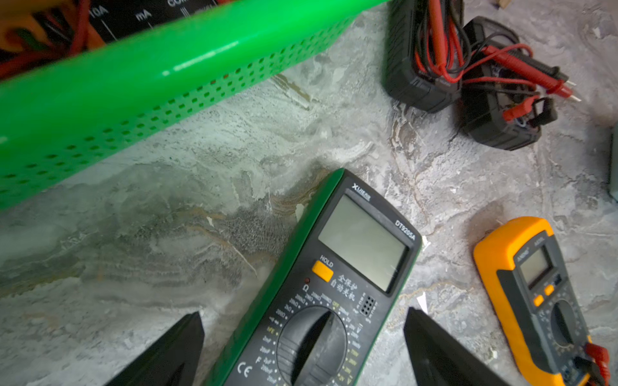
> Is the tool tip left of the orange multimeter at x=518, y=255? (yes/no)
yes
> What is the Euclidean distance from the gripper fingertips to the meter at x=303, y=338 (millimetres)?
42
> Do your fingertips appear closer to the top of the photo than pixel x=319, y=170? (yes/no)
no
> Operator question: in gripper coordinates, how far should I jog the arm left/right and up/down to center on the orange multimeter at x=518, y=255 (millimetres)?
right: 179 and down: 33
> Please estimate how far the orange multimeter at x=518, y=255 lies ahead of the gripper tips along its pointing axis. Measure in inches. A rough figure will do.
3
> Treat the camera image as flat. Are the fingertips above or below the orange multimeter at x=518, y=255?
below
